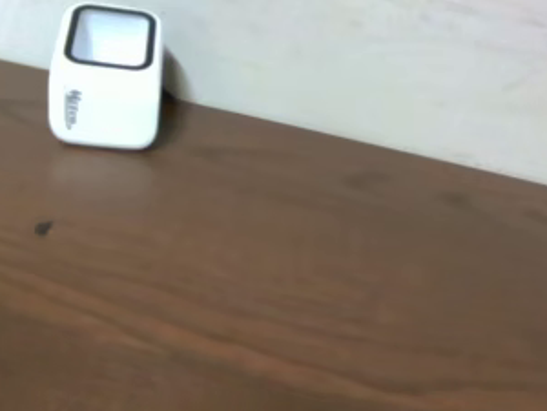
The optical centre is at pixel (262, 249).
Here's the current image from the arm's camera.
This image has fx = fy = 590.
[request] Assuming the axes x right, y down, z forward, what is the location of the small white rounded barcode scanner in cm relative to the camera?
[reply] (-12.9, -16.6, 49.3)
